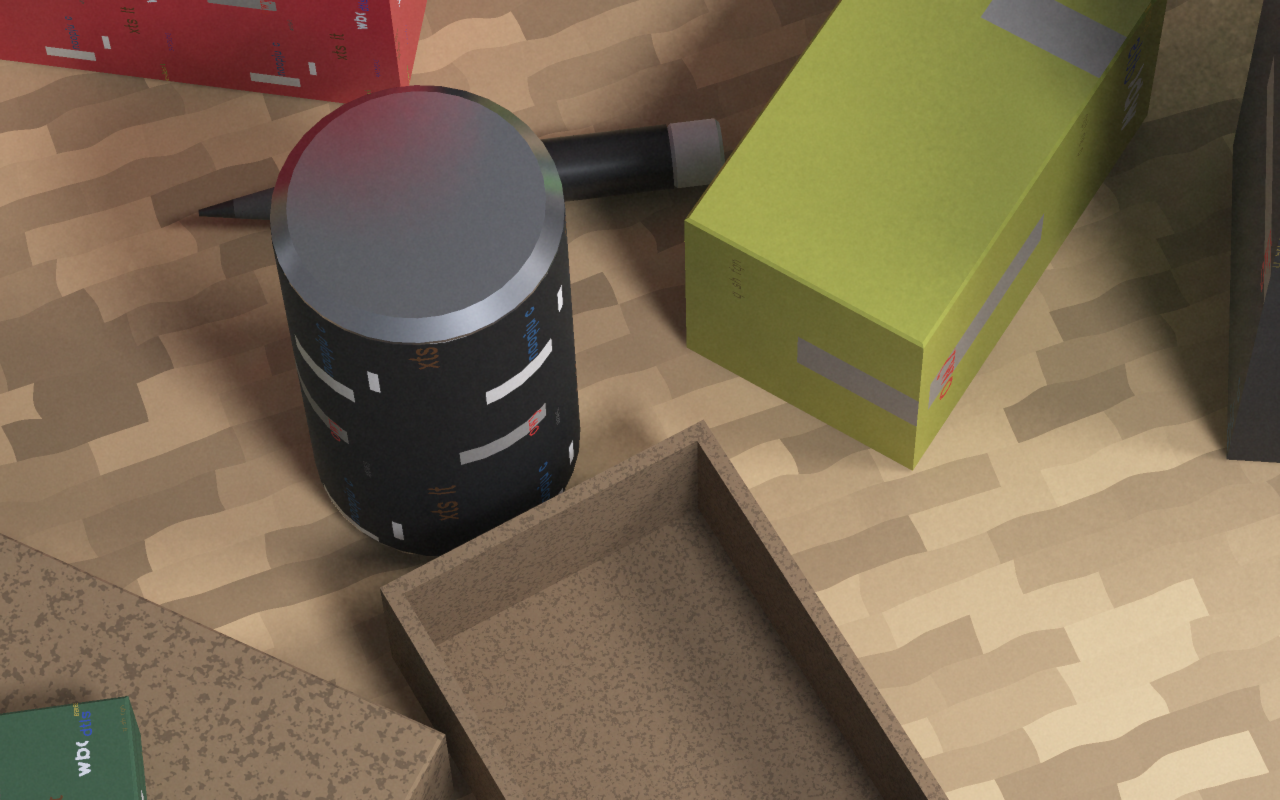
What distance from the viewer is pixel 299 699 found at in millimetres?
997

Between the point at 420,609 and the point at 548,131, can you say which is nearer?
the point at 420,609

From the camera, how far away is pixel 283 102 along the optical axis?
1.11m

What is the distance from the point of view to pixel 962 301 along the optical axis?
101.5cm

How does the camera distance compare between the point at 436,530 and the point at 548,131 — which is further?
the point at 548,131

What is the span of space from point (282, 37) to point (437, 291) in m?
0.16

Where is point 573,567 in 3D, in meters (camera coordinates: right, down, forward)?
(-0.016, 0.041, 1.045)

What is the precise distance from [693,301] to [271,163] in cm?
12.5

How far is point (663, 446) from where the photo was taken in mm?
1021

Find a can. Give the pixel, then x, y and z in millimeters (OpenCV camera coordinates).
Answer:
(429,314), at (-46, -19, 946)

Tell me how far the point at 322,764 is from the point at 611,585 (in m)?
0.10

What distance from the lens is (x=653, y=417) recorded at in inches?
42.13

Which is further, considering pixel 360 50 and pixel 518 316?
pixel 360 50

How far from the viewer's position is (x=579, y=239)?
1093 mm

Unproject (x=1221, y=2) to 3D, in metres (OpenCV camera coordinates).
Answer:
(0.152, -0.104, 1.121)

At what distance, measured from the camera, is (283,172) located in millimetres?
966

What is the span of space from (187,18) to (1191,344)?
265mm

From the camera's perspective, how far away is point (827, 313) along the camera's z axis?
1.02 m
